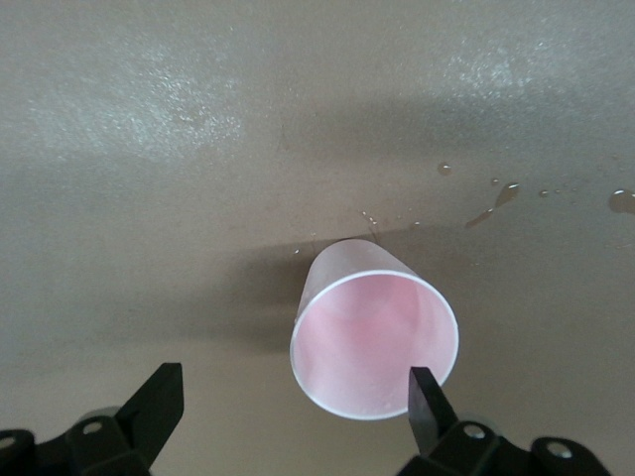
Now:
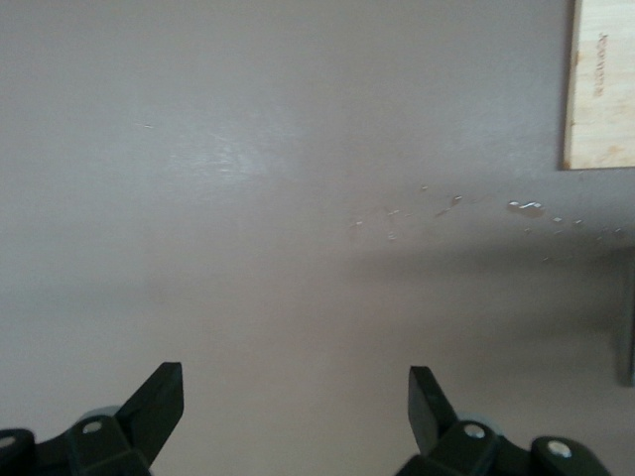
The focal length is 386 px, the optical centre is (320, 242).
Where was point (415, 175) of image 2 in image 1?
[427, 141]
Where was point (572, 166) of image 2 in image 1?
out of view
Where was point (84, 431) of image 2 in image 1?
on the gripper
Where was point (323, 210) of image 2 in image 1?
[237, 223]
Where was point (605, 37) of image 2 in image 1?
out of view
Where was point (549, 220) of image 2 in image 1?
out of view
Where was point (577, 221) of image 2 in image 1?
out of view
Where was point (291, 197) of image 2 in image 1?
[164, 199]
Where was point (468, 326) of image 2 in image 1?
[518, 413]
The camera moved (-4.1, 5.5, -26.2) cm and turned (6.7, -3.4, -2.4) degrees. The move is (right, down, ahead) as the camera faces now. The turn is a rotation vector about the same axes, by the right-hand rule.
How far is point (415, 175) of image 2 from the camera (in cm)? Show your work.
Match in image 1: (427, 141)
Lens distortion: small
Without the rotation = (427, 141) rotated by (-6.7, 3.4, 2.4) degrees = (453, 192)
Shift in x = 453 − 415 = 38 px
Pixels from centre = 453 − 320 = 133 px
Depth = (focal length × move right − pixels from centre × move ahead) ÷ shift = (386 × (-4.1) − 133 × (-26.2)) ÷ 38 = (-1582.6 − (-3484.6)) ÷ 38 = 1902 ÷ 38 = 50.1 cm
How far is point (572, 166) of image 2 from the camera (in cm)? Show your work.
Match in image 1: out of view, so can't triangulate
Estimated depth ≈ 47.4 cm
